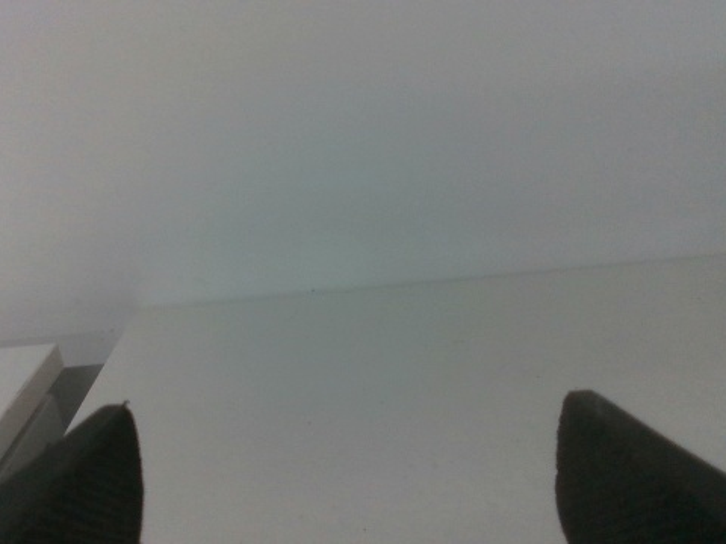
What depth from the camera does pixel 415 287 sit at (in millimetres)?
651

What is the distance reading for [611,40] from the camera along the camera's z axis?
1.919 ft

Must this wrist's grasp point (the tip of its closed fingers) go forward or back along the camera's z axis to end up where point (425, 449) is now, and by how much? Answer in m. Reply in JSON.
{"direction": "forward", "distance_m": 0.314}

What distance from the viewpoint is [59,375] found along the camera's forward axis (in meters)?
0.636

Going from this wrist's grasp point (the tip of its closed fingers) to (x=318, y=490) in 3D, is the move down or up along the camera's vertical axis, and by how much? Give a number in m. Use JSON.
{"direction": "down", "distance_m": 0.098}

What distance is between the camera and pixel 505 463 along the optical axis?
0.416 metres

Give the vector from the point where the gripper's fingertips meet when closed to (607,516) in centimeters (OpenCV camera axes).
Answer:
(3.8, 0.4, -1.7)

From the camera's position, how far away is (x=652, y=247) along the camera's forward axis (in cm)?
66.3

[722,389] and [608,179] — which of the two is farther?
[608,179]

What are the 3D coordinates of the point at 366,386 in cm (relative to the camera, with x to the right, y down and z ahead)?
(0.3, 8.4, 50.4)

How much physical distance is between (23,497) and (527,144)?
0.582m

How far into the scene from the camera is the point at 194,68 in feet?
1.887

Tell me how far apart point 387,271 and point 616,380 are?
0.792 feet

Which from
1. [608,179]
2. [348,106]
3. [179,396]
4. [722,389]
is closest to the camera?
[722,389]

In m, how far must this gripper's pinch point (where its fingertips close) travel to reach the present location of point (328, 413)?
0.365

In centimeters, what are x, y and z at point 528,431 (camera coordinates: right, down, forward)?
(10.5, 10.1, 44.2)

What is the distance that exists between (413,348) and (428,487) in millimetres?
161

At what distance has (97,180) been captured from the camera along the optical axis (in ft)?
2.005

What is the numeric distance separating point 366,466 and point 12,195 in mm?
420

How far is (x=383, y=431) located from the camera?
45.3cm

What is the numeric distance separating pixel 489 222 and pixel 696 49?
0.220m

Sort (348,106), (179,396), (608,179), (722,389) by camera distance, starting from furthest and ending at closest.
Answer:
(608,179)
(348,106)
(179,396)
(722,389)

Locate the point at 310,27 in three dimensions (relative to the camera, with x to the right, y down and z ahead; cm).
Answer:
(-4.3, -20.2, 56.7)

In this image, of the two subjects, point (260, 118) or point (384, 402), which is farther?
point (260, 118)

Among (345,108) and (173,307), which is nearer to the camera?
(345,108)

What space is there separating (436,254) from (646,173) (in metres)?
0.199

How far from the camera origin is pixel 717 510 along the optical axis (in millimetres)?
80
